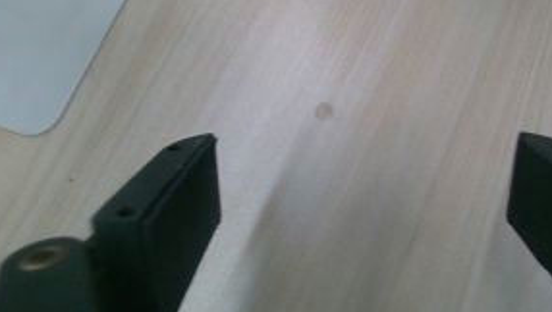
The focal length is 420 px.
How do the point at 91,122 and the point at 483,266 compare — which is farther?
the point at 91,122

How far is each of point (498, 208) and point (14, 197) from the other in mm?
159

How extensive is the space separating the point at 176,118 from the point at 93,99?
31mm

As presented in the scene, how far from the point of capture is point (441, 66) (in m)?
0.14

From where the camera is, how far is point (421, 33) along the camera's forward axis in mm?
146

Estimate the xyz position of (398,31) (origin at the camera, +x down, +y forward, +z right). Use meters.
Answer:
(-0.046, 0.148, 0.045)

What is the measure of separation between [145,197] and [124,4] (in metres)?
0.11

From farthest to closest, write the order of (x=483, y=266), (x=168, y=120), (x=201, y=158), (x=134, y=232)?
1. (x=168, y=120)
2. (x=483, y=266)
3. (x=201, y=158)
4. (x=134, y=232)

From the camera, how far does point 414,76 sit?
14.3 cm

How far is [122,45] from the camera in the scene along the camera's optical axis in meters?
0.16

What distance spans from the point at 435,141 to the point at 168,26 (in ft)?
0.34

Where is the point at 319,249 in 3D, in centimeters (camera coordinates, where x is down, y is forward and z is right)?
(2.9, 13.3, 1.4)

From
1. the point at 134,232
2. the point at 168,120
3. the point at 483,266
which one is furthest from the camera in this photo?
the point at 168,120

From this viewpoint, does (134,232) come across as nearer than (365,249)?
Yes

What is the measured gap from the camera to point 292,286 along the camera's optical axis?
0.431ft

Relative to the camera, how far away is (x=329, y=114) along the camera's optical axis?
14.3 cm

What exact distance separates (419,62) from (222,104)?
7.1 cm

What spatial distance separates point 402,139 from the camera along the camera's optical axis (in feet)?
0.45

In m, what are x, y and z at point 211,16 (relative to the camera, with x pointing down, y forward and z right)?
(-0.052, 0.157, -0.024)

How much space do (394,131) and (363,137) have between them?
0.035 feet

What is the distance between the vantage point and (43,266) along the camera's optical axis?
0.07m

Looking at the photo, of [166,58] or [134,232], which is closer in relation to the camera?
[134,232]

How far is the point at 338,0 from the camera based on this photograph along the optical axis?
0.502 ft
